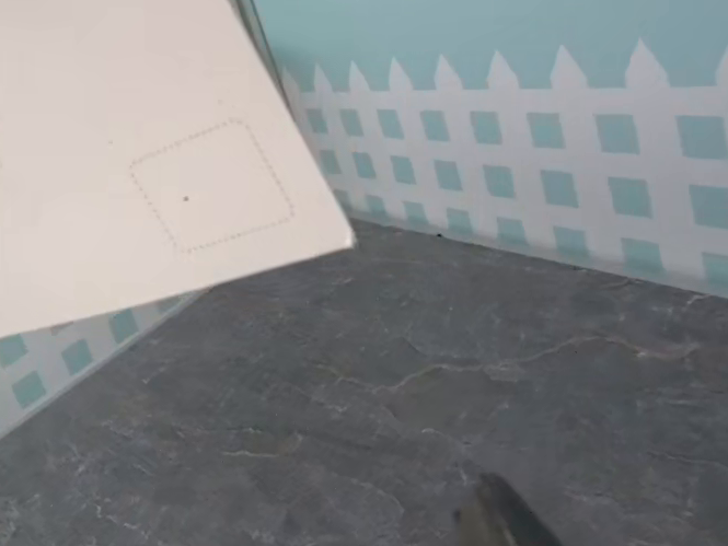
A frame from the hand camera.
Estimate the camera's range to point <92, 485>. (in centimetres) Approximately 58.5 centimetres.
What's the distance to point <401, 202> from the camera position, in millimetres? Approximately 843 millimetres.
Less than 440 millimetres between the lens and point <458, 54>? No.
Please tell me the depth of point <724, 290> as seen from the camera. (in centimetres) Approximately 62.9 centimetres.
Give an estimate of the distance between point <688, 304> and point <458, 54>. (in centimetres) Approximately 25.9 centimetres.
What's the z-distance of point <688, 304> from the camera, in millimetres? Approximately 580 millimetres.
